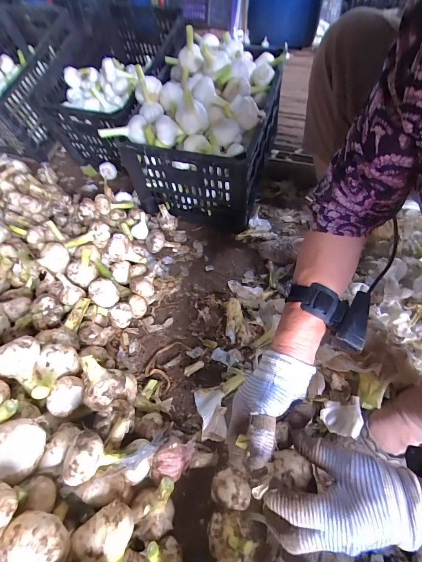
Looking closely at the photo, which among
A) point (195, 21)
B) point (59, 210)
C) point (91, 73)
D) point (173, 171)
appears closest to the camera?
point (173, 171)

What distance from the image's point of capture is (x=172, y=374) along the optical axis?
0.485m

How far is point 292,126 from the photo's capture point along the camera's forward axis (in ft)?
3.461

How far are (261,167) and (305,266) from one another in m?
0.628

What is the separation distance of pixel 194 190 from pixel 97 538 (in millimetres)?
624

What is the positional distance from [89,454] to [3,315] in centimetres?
30.7

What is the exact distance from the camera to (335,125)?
0.454 meters

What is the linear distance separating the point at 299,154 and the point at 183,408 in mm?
828

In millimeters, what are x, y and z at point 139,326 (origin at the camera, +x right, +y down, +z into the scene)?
(-142, 91, 544)

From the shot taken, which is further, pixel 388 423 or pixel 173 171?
pixel 173 171

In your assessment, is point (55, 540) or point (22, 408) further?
point (22, 408)

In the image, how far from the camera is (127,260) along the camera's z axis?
1.962 feet

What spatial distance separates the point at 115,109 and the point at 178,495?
850 millimetres

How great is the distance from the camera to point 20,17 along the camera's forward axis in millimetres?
941

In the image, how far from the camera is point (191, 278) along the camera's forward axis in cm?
62.9

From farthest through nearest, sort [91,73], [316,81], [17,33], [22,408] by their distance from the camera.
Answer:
[17,33]
[91,73]
[316,81]
[22,408]

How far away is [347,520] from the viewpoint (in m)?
0.220

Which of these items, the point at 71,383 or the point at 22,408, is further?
the point at 71,383

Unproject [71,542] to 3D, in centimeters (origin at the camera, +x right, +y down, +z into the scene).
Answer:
(-13.4, 25.0, 26.3)

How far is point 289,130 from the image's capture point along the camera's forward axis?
1024 mm

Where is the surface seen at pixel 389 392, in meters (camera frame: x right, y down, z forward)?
(0.261, 0.164, 0.402)

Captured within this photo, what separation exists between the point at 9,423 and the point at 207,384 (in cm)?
27.8

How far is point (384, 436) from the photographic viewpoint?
38.1 cm
